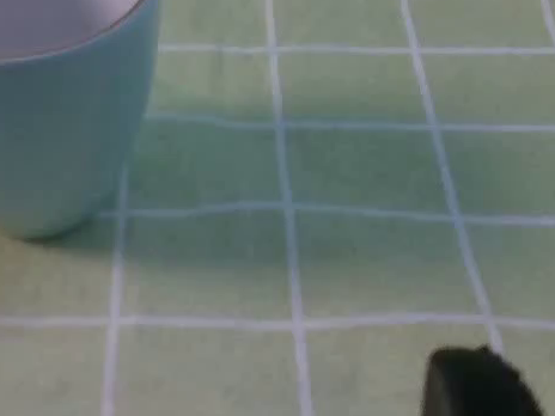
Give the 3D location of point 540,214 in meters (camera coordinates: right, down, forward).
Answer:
(0.075, 0.002, 0.322)

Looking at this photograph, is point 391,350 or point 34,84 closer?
point 34,84

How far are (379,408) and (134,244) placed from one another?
0.082m

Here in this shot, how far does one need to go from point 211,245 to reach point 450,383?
0.672 ft

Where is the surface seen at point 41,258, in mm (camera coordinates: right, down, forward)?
(-66, 14, 299)

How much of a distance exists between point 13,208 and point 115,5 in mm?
63

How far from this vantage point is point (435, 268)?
30.5 cm

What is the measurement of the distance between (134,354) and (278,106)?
0.106 metres

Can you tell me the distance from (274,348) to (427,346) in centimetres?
3.9

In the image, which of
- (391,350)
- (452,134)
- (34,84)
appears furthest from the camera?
(452,134)

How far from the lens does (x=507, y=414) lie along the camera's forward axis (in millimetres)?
100

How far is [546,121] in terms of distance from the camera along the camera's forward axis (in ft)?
1.151

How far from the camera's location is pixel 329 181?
1.071ft

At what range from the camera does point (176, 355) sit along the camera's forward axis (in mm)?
279

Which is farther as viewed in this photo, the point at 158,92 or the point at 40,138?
the point at 158,92

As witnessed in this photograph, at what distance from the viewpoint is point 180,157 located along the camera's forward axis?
331 millimetres

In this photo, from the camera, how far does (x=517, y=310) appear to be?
29.6 cm

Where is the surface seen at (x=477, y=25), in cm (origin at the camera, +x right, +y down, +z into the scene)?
(7.0, -6.4, 38.5)

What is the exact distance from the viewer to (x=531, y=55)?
37.5cm

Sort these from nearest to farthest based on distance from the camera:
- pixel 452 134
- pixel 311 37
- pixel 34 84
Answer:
pixel 34 84 → pixel 452 134 → pixel 311 37

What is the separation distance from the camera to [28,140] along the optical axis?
261 mm

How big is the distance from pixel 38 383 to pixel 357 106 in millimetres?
140
